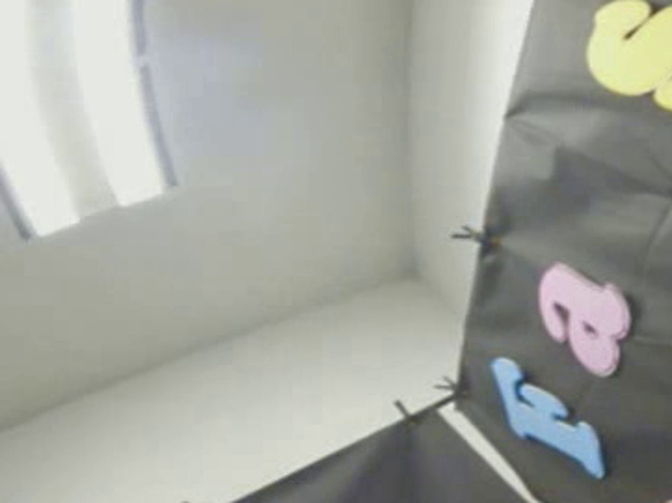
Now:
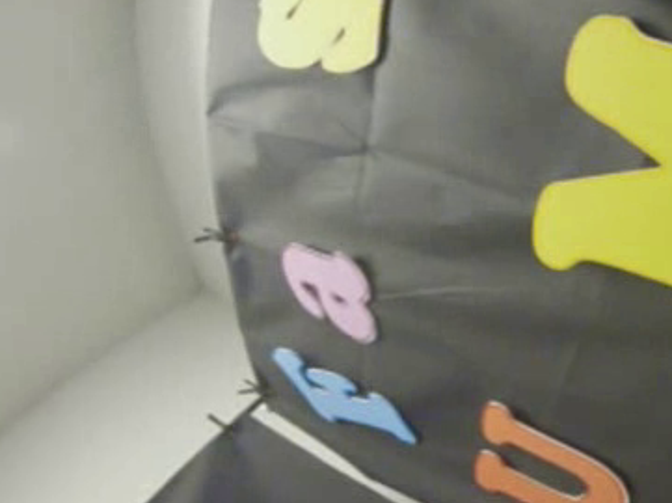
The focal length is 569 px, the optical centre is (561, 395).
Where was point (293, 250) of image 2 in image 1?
[558, 271]
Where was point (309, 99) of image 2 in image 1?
[628, 127]
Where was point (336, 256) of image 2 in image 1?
[605, 288]
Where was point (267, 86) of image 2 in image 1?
[583, 103]
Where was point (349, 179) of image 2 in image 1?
[647, 217]
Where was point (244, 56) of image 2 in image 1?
[566, 67]
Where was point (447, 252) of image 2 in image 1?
out of view
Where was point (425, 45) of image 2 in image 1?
out of view
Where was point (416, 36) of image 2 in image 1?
out of view
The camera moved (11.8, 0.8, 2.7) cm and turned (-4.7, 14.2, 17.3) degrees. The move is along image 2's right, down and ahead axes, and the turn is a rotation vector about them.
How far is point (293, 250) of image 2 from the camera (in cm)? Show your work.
In image 1: (558, 271)
Lens distortion: too large to triangulate
Depth ≈ 79.7 cm
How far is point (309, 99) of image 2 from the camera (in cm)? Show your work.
In image 1: (628, 127)
Lens distortion: too large to triangulate
Depth ≈ 57.5 cm
